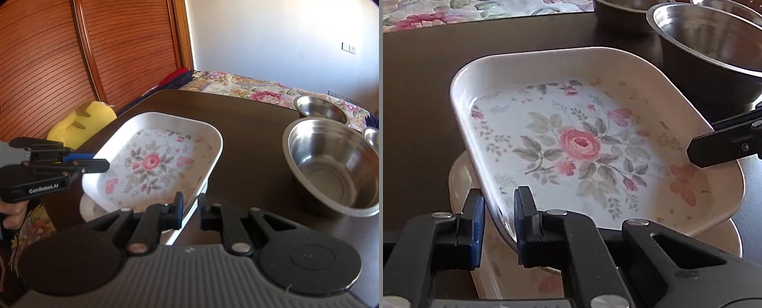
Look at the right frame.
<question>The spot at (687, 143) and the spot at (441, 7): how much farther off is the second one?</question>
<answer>91.9cm.</answer>
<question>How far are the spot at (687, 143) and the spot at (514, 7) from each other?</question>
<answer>About 112.3cm.</answer>
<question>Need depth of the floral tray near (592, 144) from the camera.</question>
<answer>I'd say 21.0cm.</answer>
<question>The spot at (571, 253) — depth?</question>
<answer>Close to 8.4cm.</answer>
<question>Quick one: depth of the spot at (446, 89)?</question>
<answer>31.3cm from the camera.</answer>
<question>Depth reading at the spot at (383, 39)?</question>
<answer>Depth: 37.5cm.</answer>
